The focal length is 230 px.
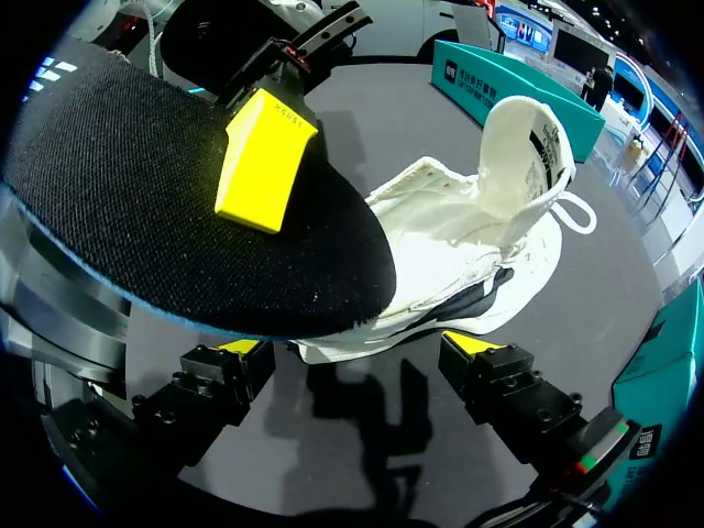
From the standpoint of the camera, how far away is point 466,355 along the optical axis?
0.08 meters

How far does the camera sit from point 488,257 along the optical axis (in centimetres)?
10.1

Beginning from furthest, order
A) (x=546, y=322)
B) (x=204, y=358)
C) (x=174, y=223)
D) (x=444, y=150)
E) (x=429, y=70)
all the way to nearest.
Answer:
(x=429, y=70) > (x=444, y=150) > (x=546, y=322) > (x=204, y=358) > (x=174, y=223)

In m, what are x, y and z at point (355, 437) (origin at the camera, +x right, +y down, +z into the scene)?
(0.001, 0.147, 0.145)

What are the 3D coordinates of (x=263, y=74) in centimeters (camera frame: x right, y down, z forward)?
(-4.5, -8.9, 8.3)

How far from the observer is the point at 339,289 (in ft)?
0.25

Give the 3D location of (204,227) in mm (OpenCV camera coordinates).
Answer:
(-36, -6, 47)

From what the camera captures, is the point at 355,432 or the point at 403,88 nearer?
the point at 355,432

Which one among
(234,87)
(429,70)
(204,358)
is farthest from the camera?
(429,70)

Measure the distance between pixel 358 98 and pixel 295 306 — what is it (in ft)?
1.72

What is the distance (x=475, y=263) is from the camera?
0.10m

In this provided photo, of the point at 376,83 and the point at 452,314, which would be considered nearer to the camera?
the point at 452,314

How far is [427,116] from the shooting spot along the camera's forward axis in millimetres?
382

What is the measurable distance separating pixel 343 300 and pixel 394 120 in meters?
0.40

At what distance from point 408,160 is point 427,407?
301 mm

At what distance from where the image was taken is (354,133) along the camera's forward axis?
35.0cm

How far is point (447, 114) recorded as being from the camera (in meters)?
0.39

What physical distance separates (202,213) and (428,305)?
102 mm

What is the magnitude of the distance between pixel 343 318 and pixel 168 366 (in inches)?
9.67

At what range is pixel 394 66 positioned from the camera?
0.61m

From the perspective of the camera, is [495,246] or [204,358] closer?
[204,358]

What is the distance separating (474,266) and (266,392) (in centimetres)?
18.7

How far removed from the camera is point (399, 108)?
1.318 ft
